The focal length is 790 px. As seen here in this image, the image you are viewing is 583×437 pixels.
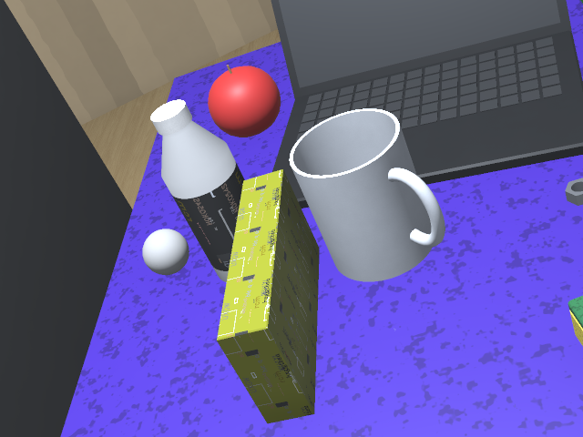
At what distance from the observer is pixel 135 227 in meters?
0.826

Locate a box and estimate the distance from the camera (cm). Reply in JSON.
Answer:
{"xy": [272, 299], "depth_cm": 51.7}

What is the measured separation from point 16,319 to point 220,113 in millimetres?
330

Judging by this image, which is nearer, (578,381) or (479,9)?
(578,381)

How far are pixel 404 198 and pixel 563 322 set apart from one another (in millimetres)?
144

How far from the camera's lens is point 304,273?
61.2 cm

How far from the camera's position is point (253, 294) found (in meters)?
0.522

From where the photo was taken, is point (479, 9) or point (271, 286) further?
point (479, 9)

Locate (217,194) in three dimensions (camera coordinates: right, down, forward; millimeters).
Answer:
(-60, -19, 634)

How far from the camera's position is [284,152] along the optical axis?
2.655ft

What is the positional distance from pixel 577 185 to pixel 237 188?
10.59 inches

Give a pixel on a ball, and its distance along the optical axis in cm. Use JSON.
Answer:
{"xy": [166, 251], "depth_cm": 70.6}

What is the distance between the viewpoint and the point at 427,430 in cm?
49.8

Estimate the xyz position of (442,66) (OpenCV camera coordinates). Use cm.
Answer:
(15.9, -16.1, 82.9)

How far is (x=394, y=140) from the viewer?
1.877 ft

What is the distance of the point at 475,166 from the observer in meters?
0.676

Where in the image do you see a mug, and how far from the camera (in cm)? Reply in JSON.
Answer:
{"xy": [367, 196], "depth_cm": 57.4}

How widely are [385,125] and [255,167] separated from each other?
0.242 metres

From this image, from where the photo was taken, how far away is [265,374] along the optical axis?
518mm

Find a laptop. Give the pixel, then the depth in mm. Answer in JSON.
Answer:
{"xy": [440, 79], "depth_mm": 809}

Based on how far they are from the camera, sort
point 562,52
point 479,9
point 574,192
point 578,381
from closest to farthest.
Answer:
1. point 578,381
2. point 574,192
3. point 562,52
4. point 479,9
